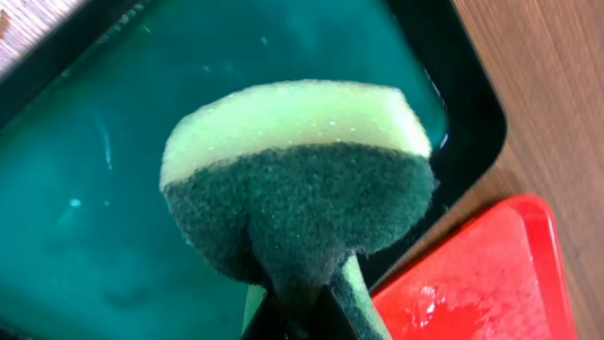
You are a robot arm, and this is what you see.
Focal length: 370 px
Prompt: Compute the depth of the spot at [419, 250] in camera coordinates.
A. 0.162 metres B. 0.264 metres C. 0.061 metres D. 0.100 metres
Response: B

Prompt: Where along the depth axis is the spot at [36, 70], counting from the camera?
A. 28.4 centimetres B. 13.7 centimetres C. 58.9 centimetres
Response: B

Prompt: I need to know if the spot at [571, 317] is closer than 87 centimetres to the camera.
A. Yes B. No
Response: A

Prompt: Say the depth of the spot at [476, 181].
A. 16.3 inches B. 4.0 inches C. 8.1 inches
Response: C

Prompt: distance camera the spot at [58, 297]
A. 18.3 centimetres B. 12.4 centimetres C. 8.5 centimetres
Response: A

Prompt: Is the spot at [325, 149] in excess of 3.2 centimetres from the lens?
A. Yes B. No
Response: A

